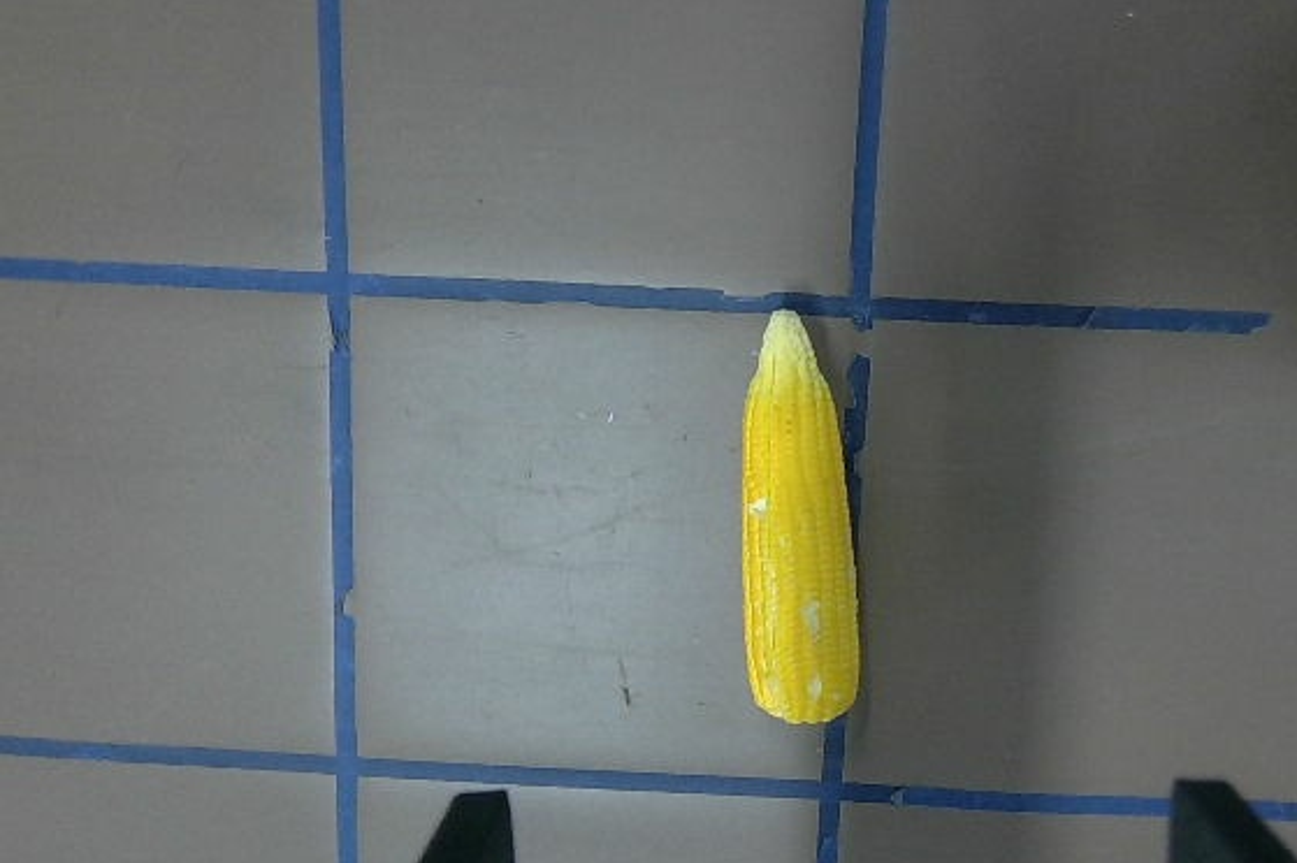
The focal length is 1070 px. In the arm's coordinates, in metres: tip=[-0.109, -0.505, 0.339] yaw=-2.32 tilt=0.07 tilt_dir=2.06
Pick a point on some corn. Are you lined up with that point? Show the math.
Corn: at (803, 539)
Going straight down, the gripper lands at: (793, 442)
Gap right in the picture ≈ 0.004 m
Gap up in the picture ≈ -0.041 m
Picture right, in the arm's axes = (cos(yaw), sin(yaw)) = (cos(-2.32), sin(-2.32)) = (-0.681, -0.732)
Picture up, in the arm's axes = (-sin(yaw), cos(yaw)) = (0.732, -0.681)
Move = gap right × picture right + gap up × picture up = 0.004 × (-0.681, -0.732) + (-0.041) × (0.732, -0.681) = (-0.033, 0.025) m
Goal = tip + move = (-0.109, -0.505) + (-0.033, 0.025) = (-0.142, -0.480) m
Distance to move = √((-0.033)² + 0.025²) = 0.041 m
Lined up (within 0.02 m)? 0.041 ≥ 0.02, so no
